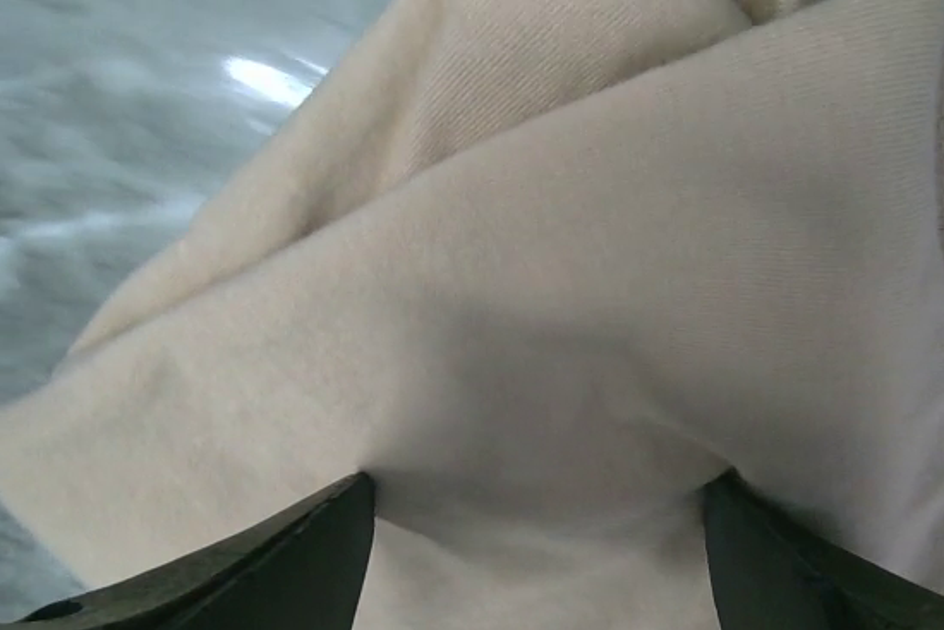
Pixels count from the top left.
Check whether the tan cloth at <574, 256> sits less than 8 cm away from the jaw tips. yes
